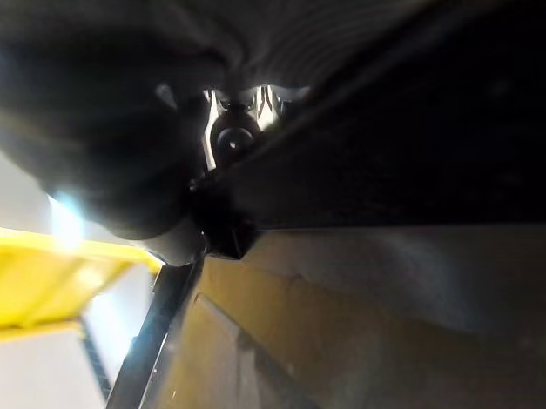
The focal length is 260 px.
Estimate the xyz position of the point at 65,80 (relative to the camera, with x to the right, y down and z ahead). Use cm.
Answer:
(-3.2, -1.9, 4.0)

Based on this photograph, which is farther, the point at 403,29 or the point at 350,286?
the point at 350,286

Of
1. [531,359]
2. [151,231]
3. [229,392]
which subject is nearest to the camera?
[531,359]

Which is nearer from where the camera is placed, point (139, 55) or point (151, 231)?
point (139, 55)

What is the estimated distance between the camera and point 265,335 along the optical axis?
0.105m

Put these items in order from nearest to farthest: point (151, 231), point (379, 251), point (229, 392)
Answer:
point (379, 251) → point (151, 231) → point (229, 392)

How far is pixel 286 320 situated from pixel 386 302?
1.85 inches

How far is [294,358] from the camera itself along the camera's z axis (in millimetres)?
88

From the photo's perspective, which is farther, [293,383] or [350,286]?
[293,383]

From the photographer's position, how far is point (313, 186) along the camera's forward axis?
0.060 metres

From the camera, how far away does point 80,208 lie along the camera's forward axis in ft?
0.206

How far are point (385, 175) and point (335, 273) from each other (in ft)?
0.101

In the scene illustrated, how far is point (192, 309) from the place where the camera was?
172 millimetres

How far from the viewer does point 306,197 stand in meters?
0.064

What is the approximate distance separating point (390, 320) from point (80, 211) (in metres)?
0.075

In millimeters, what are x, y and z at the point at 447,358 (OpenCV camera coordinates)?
(27, 24, 41)

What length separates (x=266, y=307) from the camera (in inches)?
4.14

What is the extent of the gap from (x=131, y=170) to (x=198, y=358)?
0.441ft

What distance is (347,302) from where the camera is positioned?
62 millimetres

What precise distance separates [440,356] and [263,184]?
4.9 centimetres

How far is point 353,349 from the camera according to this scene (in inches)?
2.52

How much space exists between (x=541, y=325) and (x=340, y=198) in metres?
0.036

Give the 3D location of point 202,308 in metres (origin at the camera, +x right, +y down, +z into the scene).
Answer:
(-0.044, 0.065, 0.160)
